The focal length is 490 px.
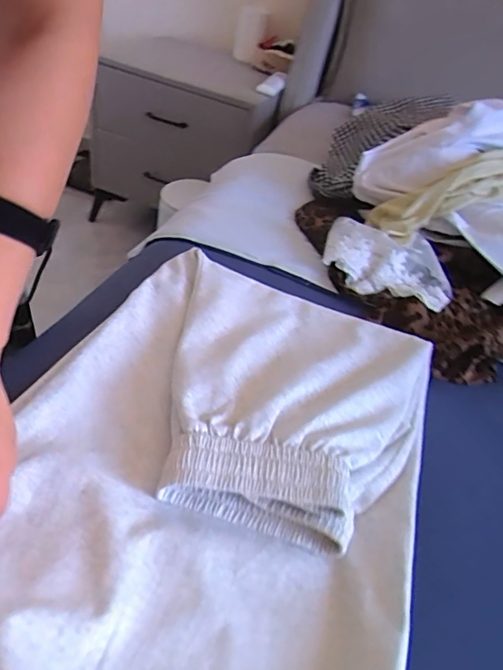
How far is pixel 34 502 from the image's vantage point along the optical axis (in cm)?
35.5

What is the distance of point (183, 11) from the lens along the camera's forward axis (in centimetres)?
111.3

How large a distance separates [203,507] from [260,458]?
58 millimetres

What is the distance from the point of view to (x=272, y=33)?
1.10m

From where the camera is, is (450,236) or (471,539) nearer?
(450,236)

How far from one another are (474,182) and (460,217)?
0.151 feet

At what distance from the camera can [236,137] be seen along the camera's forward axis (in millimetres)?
1060

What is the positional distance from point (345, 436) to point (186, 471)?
0.14 m

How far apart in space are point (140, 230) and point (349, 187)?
768 millimetres

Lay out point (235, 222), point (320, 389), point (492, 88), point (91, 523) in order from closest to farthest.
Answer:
point (91, 523) → point (320, 389) → point (492, 88) → point (235, 222)

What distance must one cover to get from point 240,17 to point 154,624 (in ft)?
4.06

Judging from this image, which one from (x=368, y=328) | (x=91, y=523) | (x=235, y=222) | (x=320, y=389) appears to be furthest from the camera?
(x=235, y=222)

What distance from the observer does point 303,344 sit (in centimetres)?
52.3

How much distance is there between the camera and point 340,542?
36.1cm

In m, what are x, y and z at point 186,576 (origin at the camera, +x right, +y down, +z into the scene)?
(-0.044, 0.164, 0.332)

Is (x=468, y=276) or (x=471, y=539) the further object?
(x=471, y=539)

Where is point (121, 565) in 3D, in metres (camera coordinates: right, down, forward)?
(-0.086, 0.152, 0.324)

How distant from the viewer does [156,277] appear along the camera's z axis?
0.56 meters

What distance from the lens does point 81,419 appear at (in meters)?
0.41

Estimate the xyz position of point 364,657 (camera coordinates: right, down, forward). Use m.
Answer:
(0.071, 0.203, 0.308)

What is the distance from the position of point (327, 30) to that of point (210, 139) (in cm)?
32.2

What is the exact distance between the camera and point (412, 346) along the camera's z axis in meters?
0.53
